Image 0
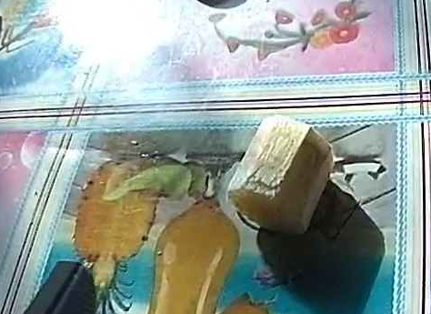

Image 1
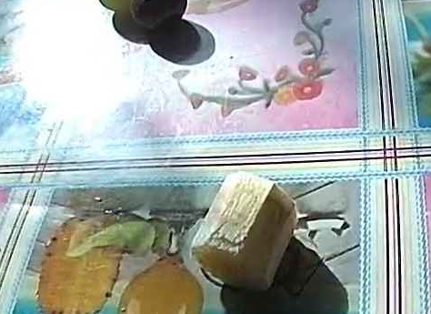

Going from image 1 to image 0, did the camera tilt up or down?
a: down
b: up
a: down
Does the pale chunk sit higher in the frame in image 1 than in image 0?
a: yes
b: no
b: no
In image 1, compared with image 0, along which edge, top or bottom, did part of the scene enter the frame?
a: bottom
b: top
b: top
